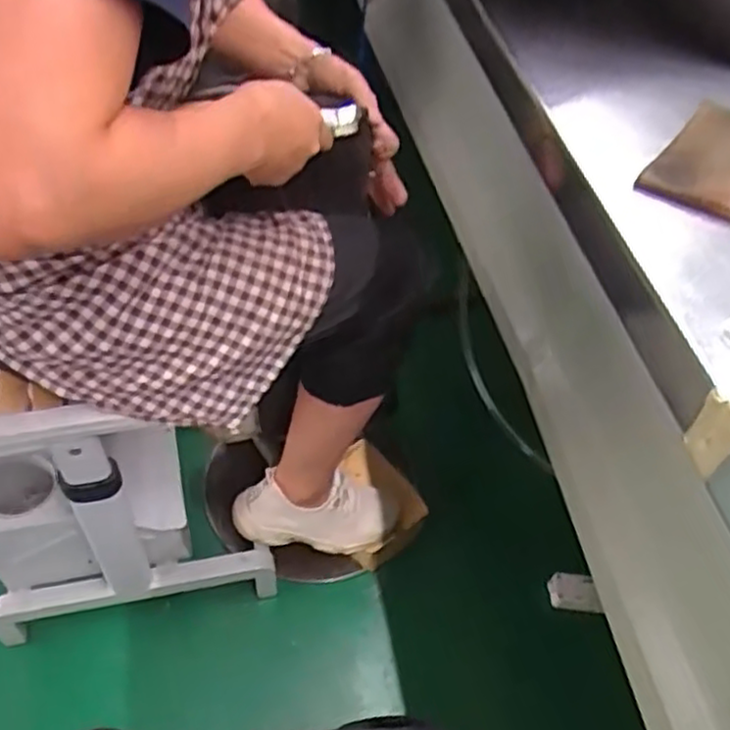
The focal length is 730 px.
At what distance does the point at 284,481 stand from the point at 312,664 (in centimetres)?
28.6

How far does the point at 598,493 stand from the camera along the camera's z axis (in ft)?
3.112

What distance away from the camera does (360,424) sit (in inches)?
34.18

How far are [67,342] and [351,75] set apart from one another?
35.6cm

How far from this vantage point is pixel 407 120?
1.323 m

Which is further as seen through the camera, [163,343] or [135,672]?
[135,672]

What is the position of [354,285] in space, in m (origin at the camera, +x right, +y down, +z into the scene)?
(-0.012, -0.076, 0.720)

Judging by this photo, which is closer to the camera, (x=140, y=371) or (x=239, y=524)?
(x=140, y=371)

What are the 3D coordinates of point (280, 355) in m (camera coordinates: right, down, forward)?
(-0.083, -0.009, 0.707)

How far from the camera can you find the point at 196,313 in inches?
25.15

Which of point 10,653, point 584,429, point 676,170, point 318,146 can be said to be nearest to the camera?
point 676,170

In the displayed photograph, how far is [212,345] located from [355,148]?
23.5cm

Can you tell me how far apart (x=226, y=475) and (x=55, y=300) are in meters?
0.535

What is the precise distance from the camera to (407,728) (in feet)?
1.679

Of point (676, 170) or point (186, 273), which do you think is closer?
point (676, 170)

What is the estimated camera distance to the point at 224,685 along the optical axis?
1.013 metres

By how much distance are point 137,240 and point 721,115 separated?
45.6 centimetres

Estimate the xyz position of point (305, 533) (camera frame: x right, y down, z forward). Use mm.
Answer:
(-83, 234, 994)

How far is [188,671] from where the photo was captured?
100.6 centimetres

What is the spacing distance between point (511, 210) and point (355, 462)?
0.433m

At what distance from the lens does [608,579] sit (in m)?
0.926

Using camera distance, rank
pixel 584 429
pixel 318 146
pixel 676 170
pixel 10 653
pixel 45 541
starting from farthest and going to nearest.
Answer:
pixel 10 653
pixel 584 429
pixel 45 541
pixel 318 146
pixel 676 170

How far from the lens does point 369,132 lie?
70.3 centimetres
